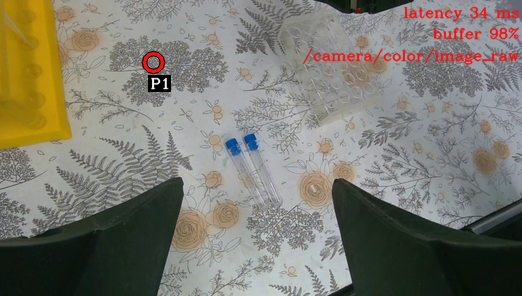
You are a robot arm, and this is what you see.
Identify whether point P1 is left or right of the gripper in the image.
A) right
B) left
B) left

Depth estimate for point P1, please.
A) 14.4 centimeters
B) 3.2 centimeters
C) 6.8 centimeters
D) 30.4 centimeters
D) 30.4 centimeters

